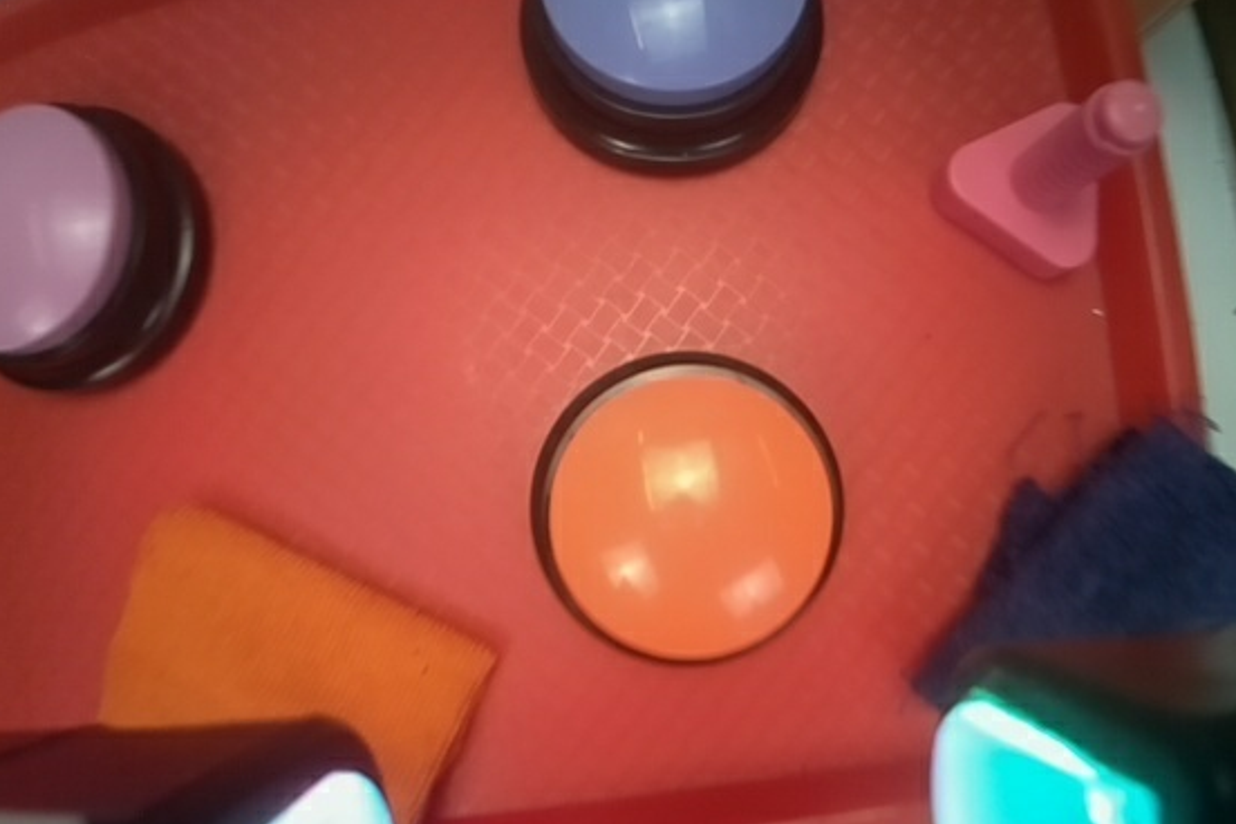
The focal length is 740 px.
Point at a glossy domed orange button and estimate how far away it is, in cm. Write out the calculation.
Pixel: (688, 478)
Opposite edges: (686, 357), (686, 659)
Size in pixels = 659 - 357 = 302 px
Real size: about 7.7 cm
Distance from the camera = focal length * real size / size in pixels = 740 * 7.7 / 302 = 18.9 cm
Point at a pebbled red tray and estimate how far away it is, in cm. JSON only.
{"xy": [433, 269], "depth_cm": 21.5}
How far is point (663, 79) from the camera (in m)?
0.186
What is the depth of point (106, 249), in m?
0.184
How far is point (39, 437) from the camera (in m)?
0.214
